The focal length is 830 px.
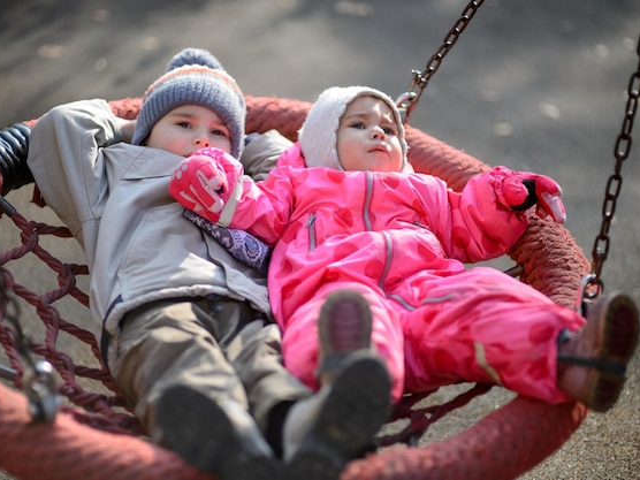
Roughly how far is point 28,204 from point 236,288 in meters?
2.11

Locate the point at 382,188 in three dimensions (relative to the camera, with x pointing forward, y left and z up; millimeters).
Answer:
(1973, -150, 124)

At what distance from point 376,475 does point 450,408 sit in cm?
46

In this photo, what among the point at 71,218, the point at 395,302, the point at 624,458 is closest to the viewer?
the point at 395,302

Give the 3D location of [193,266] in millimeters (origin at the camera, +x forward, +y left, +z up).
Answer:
(1789, 274, -57)

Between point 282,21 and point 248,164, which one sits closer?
point 248,164

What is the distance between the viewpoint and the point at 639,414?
8.91 ft

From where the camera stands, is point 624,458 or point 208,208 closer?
point 208,208

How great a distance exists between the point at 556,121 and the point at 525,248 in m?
2.38

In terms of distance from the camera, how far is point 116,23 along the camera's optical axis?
195 inches

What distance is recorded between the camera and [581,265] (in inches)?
80.7

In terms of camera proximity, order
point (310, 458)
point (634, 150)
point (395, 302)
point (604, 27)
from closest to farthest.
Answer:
point (310, 458) → point (395, 302) → point (634, 150) → point (604, 27)

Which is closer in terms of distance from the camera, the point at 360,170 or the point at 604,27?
the point at 360,170

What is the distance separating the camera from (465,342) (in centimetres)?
156

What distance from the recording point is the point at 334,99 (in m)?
2.15

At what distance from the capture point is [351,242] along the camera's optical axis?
182 centimetres

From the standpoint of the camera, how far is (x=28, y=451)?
1.30m

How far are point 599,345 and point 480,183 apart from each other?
0.73 m

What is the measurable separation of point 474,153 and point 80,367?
265 cm

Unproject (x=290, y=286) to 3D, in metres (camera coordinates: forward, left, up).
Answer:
(1.81, 0.06, -0.10)

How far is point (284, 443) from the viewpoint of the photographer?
131 centimetres

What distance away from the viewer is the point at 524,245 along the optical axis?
212 cm

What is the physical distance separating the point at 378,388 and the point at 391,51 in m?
3.81
